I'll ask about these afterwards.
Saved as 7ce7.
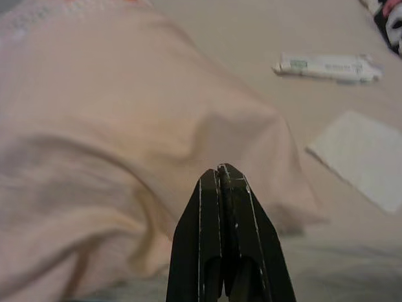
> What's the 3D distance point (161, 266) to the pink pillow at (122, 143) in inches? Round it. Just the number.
6
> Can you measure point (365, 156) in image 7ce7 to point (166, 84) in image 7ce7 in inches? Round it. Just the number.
10
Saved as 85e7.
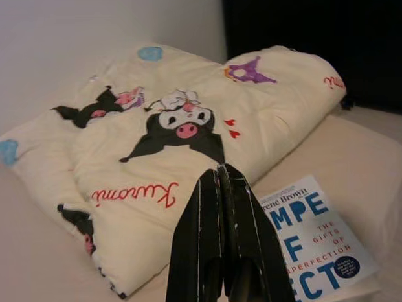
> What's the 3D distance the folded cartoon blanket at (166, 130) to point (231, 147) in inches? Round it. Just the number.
6
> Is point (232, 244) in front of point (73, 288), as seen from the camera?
Yes
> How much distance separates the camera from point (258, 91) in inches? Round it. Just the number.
25
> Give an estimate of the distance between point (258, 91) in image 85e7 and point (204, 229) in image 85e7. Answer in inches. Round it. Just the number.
24
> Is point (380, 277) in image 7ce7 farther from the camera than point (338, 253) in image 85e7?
No
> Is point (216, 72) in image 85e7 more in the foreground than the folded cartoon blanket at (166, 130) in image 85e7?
No
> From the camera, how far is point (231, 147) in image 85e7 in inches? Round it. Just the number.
21
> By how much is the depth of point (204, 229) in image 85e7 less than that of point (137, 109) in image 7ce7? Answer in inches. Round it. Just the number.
6
